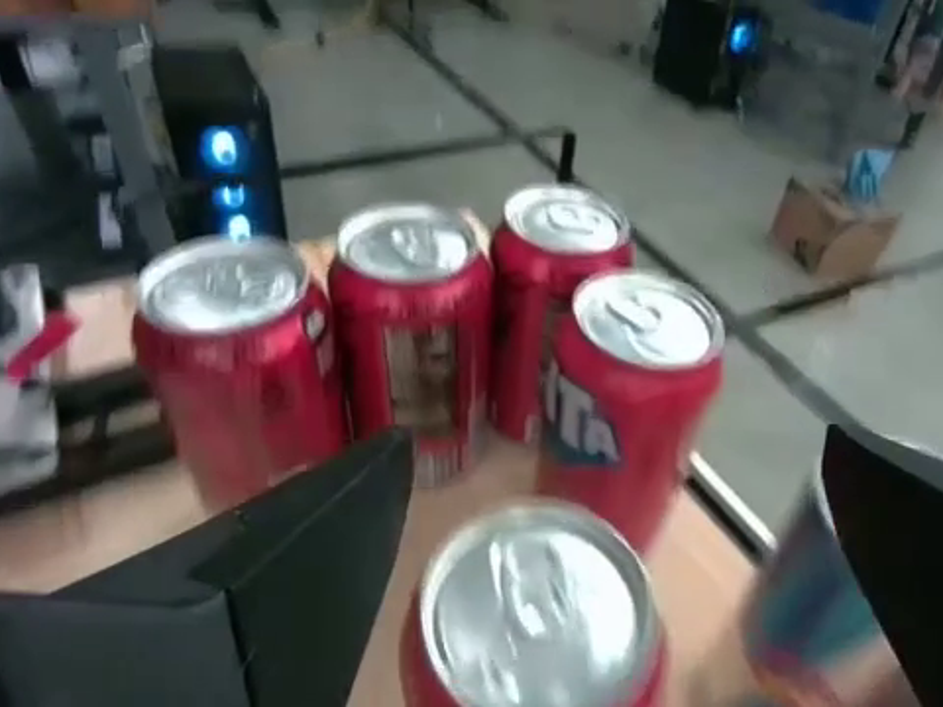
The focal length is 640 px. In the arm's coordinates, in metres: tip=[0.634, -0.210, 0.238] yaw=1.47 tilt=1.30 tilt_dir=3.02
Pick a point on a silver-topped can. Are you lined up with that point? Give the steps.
Silver-topped can: pixel (533, 601)
Where the gripper would land if it went straight down: (594, 621)
Gap right in the picture ≈ -0.013 m
Gap up in the picture ≈ 0.004 m
Picture right, in the arm's axes = (cos(yaw), sin(yaw)) = (cos(1.47), sin(1.47)) = (0.101, 0.995)
Picture up, in the arm's axes = (-sin(yaw), cos(yaw)) = (-0.995, 0.101)
Move = gap right * picture right + gap up * picture up = -0.013 * (0.101, 0.995) + 0.004 * (-0.995, 0.101) = (-0.005, -0.013) m
New position = tip + move = (0.634, -0.210) + (-0.005, -0.013) = (0.629, -0.223) m
Distance to move = sqrt((-0.005)^2 + (-0.013)^2) = 0.014 m
Lined up (within 0.02 m)? 0.014 < 0.02, so yes
